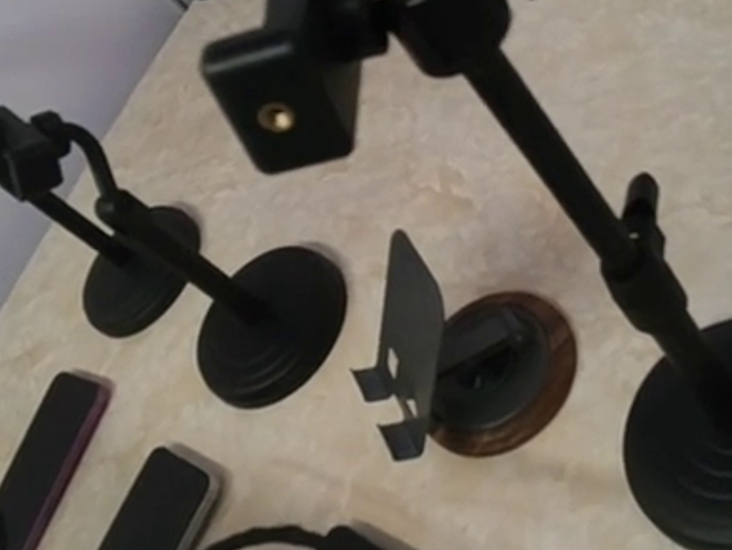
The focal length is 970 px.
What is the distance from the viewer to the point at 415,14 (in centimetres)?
22.0

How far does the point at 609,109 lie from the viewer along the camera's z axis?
55.9 centimetres

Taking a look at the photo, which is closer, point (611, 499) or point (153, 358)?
point (611, 499)

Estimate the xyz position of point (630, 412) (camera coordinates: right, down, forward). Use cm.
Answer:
(12.2, 6.4, 43.9)

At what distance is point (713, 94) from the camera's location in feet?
1.702

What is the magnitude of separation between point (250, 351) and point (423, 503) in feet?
0.548

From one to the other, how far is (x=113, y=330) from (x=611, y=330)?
0.396 meters

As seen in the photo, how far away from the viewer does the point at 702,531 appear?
387mm

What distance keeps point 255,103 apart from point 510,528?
1.017 ft

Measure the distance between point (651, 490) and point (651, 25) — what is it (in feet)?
0.997

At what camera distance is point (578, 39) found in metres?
0.606

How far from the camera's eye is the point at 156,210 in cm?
75.9

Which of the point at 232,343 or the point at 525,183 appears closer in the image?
the point at 525,183

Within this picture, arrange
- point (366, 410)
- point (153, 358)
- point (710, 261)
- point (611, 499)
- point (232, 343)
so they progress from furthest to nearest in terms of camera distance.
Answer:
1. point (153, 358)
2. point (232, 343)
3. point (366, 410)
4. point (710, 261)
5. point (611, 499)

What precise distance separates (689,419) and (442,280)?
0.630 feet

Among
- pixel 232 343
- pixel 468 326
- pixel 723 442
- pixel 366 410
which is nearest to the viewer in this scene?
pixel 723 442

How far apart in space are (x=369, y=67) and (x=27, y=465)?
392mm

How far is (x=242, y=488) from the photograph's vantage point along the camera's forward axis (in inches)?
22.53

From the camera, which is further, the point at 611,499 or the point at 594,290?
the point at 594,290

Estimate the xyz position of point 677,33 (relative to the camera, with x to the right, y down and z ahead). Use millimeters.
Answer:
(189, -146, 559)

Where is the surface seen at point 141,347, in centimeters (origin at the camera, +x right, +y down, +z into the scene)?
(-16.4, 5.3, 70.5)

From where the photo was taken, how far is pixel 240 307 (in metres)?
0.602

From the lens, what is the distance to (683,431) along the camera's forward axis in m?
0.412
